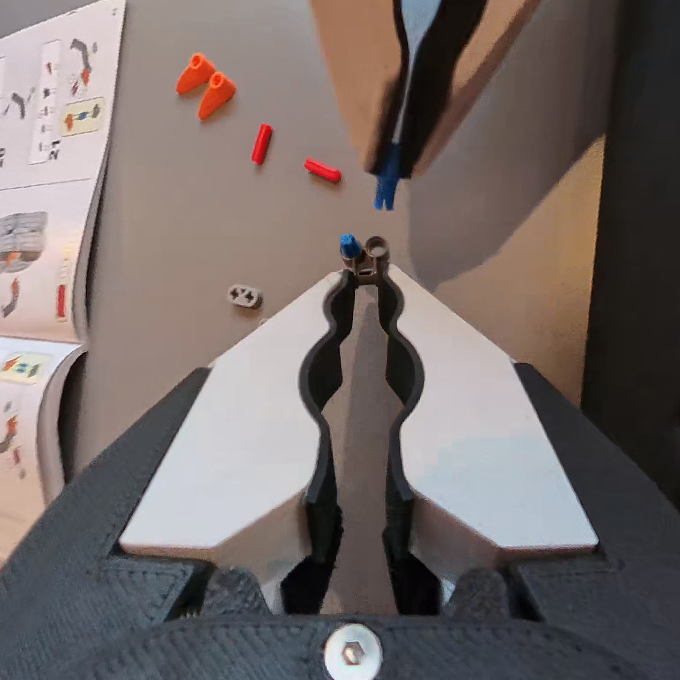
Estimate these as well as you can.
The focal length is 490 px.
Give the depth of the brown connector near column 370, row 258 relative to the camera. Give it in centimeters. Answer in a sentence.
The brown connector near column 370, row 258 lies at roughly 14.9 centimeters from the camera.
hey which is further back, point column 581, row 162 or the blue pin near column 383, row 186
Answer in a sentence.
Out of point column 581, row 162 and the blue pin near column 383, row 186, the one further from the camera is point column 581, row 162.
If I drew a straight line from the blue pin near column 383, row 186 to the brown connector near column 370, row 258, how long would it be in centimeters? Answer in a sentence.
A string stretched from the blue pin near column 383, row 186 to the brown connector near column 370, row 258 would measure 3.8 centimeters.
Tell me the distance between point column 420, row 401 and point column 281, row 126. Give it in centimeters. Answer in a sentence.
A straight line from point column 420, row 401 to point column 281, row 126 would be 15.6 centimeters long.
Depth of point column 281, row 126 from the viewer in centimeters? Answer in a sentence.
In camera coordinates, point column 281, row 126 has a depth of 20.0 centimeters.
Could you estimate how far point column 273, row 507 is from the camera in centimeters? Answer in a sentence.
The photo places point column 273, row 507 at a depth of 7.1 centimeters.
